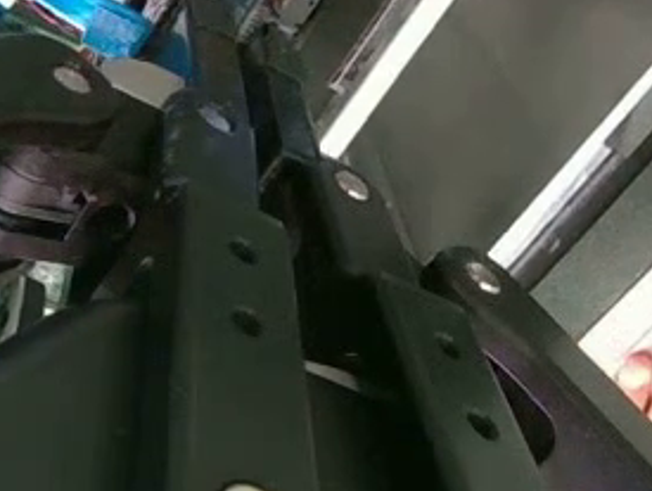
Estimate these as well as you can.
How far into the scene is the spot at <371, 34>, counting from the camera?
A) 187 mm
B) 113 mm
A) 187 mm

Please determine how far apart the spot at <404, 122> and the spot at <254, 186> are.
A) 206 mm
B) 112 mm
A) 206 mm

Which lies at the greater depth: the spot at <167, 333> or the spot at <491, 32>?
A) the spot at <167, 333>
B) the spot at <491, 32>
B) the spot at <491, 32>

